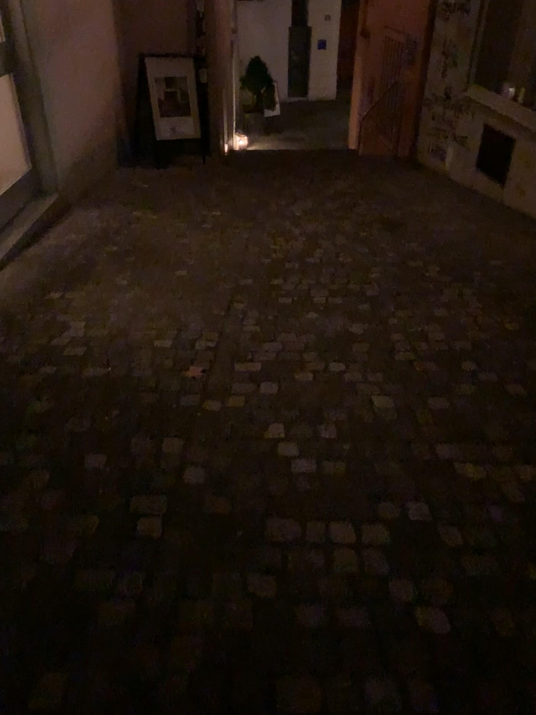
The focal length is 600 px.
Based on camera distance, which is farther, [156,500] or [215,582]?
[156,500]

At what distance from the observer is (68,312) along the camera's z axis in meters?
3.21

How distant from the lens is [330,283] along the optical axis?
362 centimetres

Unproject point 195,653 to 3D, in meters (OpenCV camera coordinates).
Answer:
(-0.17, 0.70, 1.41)

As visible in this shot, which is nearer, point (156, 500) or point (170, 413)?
point (156, 500)

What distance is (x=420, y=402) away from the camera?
94.4 inches

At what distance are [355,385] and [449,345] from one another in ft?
2.03

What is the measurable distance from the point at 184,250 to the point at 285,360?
1756mm

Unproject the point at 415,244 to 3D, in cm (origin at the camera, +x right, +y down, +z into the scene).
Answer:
(106, -81, 427)

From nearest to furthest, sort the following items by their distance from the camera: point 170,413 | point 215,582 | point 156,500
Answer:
point 215,582 < point 156,500 < point 170,413

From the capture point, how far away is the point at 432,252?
4.10 metres

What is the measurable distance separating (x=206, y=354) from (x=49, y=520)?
1190 mm

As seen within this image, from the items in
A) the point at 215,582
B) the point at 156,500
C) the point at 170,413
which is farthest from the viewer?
the point at 170,413

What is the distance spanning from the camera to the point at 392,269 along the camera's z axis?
3.83 m

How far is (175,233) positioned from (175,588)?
11.0ft

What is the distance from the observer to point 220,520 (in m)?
1.82

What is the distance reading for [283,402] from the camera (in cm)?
241

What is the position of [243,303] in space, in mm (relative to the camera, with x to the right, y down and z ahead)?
(-138, -303, 3342)

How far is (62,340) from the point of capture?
289 cm

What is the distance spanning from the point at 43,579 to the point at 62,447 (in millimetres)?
571

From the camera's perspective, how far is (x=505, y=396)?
2417 mm

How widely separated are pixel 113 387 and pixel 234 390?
50 centimetres
